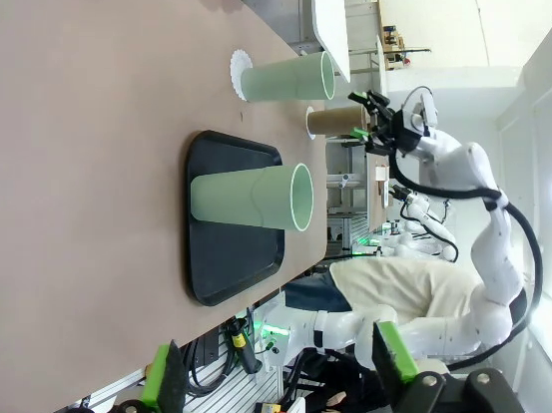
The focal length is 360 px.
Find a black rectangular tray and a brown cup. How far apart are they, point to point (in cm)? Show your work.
Black rectangular tray: at (230, 257), depth ≈ 61.3 cm
Brown cup: at (331, 121), depth ≈ 98.0 cm
Offset in the image plane ≈ 39.6 cm
Depth offset = 98.0 - 61.3 = 36.7 cm
Distance = √(offset in the image plane² + depth offset²) = √(39.6² + 36.7²) = 54.0 cm
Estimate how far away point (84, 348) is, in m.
0.32
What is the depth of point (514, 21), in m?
2.86
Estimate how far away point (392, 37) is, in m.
3.30
